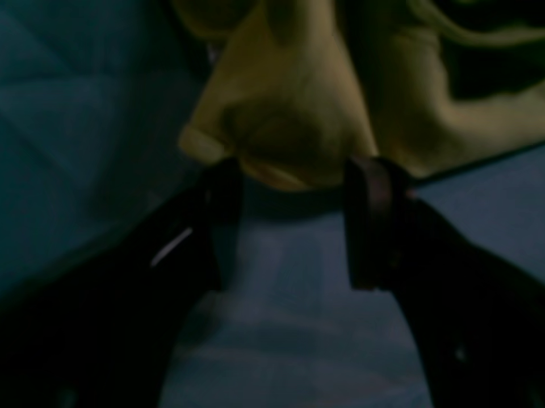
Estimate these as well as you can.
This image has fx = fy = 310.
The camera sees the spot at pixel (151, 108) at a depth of 14.4 centimeters.
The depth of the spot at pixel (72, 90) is 14.3 centimeters.
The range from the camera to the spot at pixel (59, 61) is 14.2 centimeters.
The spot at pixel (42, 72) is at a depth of 14.2 centimeters.
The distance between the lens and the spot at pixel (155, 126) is 14.4 centimeters.
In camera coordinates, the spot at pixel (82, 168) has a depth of 14.3 centimeters.
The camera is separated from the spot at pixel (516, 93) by 12.6 centimeters.
